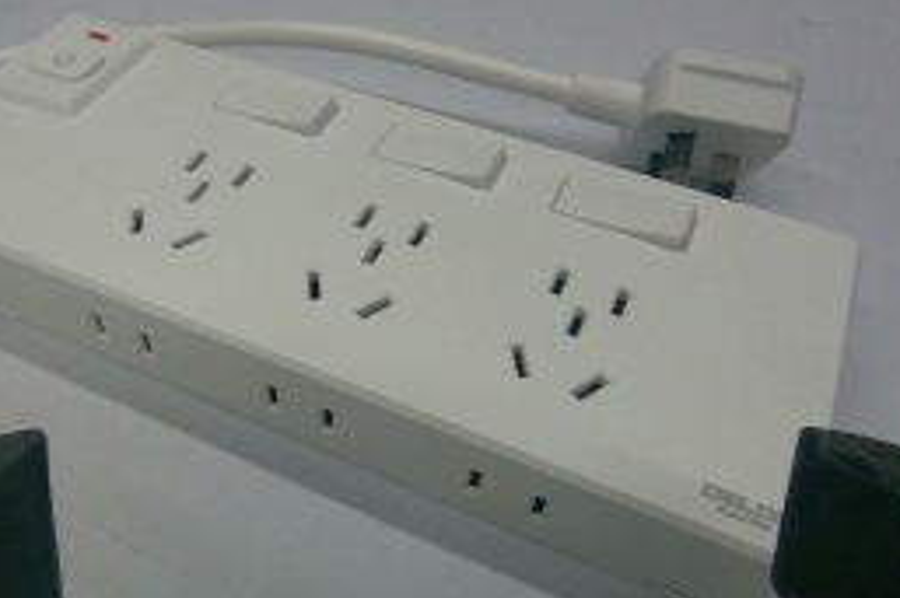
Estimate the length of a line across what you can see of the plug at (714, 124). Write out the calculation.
Physical span ≈ 5.1 cm
Edges: (573, 101), (791, 137)
Apparent span = √((791 - 573)² + (137 - 101)²) = 221 px
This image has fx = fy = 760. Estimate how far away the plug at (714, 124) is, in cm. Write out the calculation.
Depth = focal length · physical span / apparent span = 760 · 5.1 / 221 = 17.5 cm
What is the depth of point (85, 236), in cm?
16.5
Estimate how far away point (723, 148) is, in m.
0.187
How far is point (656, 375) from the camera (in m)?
0.143
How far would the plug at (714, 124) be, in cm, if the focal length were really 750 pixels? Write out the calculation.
Depth = focal length · physical span / apparent span = 750 · 5.1 / 221 = 17.3 cm
